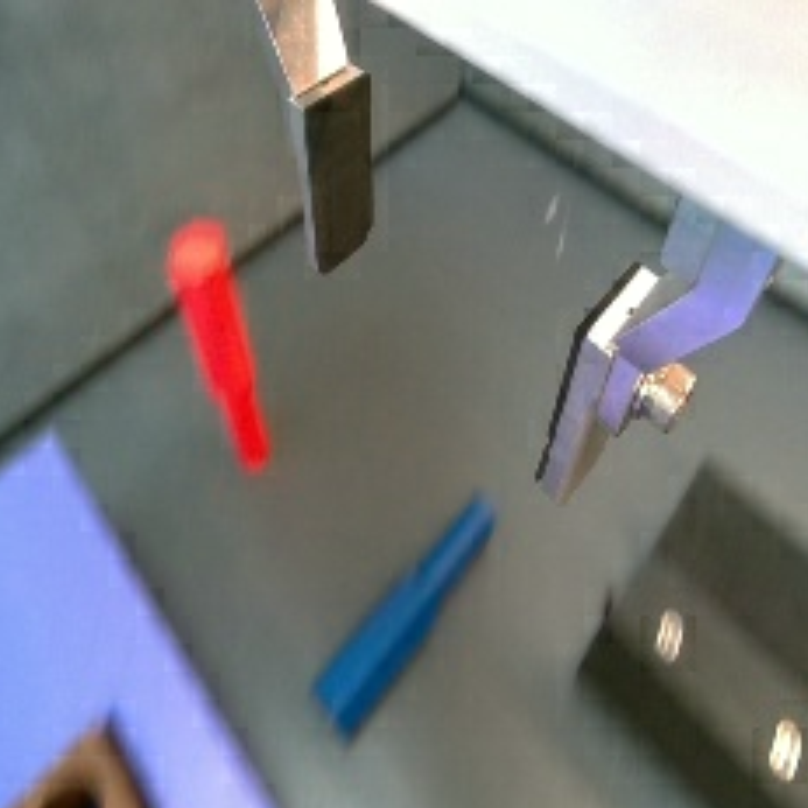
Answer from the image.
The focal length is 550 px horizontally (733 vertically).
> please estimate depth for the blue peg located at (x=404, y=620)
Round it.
0.23m
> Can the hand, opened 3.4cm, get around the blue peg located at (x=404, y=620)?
Yes
